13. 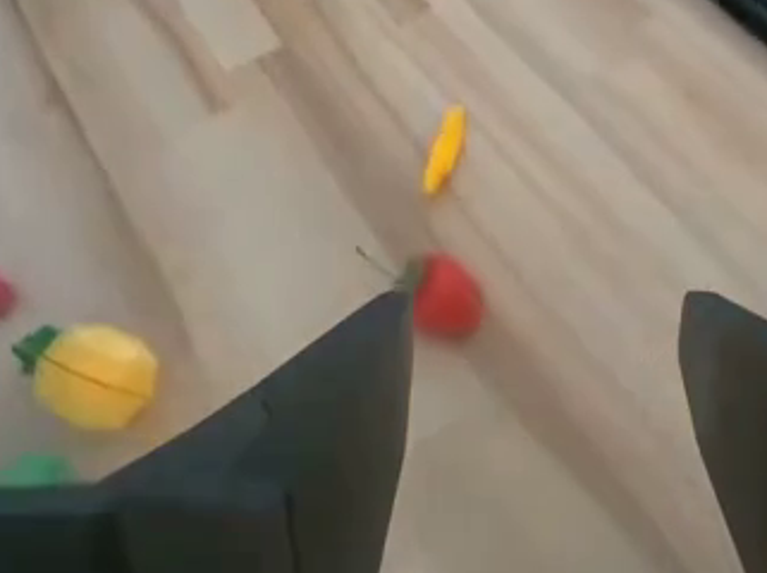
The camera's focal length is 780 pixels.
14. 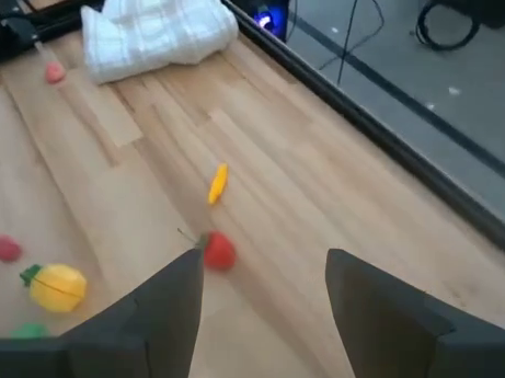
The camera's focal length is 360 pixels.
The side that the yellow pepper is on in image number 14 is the left.
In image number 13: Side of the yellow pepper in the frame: left.
